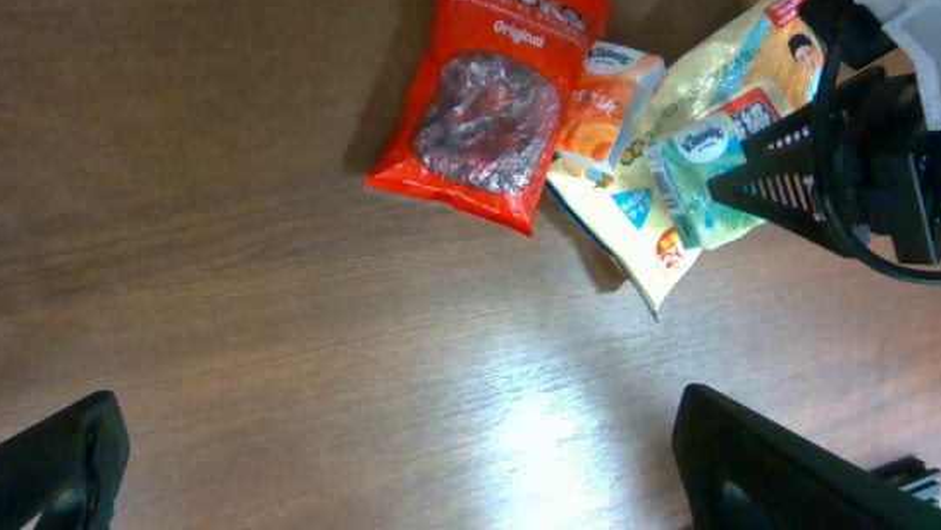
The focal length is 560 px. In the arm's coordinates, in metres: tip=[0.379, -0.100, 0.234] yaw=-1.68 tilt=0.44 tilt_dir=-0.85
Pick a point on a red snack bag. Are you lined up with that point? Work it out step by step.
Red snack bag: at (523, 4)
Where the gripper would land: (276, 222)
Error right in the image ≈ 0.136 m
Error up in the image ≈ 0.125 m
Image right, in the arm's axes = (cos(yaw), sin(yaw)) = (cos(-1.68), sin(-1.68)) = (-0.109, -0.994)
Image up, in the arm's axes = (-sin(yaw), cos(yaw)) = (0.994, -0.109)
Move = error right * image right + error up * image up = 0.136 * (-0.109, -0.994) + 0.125 * (0.994, -0.109) = (0.109, -0.149) m
New position = tip + move = (0.379, -0.100) + (0.109, -0.149) = (0.488, -0.249) m
Length of the move = sqrt(0.109^2 + (-0.149)^2) = 0.185 m
Lined up (within 0.02 m)? 0.185 >= 0.02, so no
